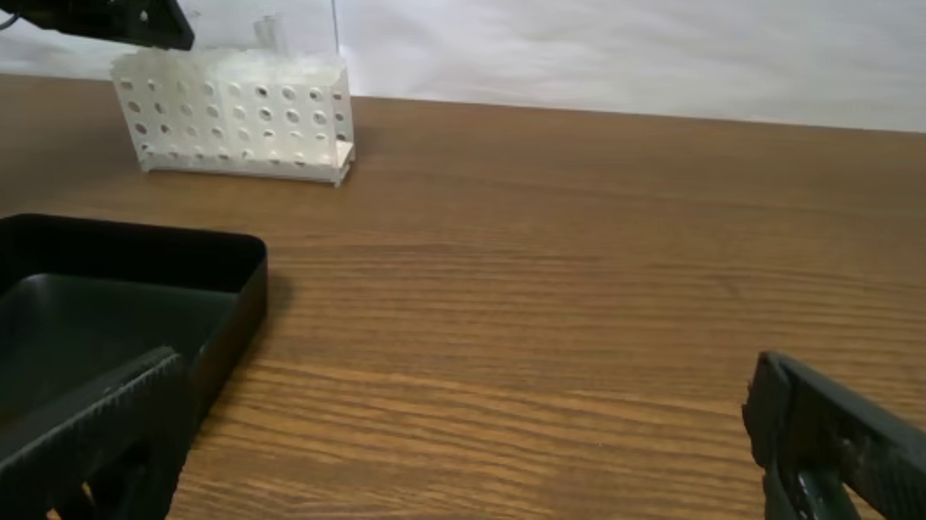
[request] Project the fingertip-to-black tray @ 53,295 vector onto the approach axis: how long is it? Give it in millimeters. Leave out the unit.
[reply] 211
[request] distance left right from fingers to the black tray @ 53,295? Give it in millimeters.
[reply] 265 left
